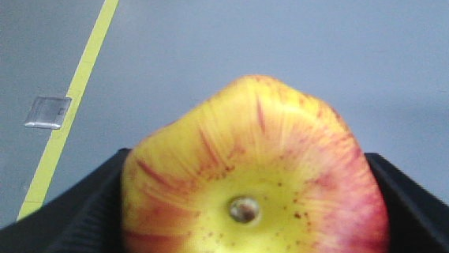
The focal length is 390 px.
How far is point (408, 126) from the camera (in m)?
1.224
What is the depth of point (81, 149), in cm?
119.4
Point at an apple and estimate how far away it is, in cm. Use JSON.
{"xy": [255, 189], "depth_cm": 9.7}
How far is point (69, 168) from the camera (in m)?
1.161
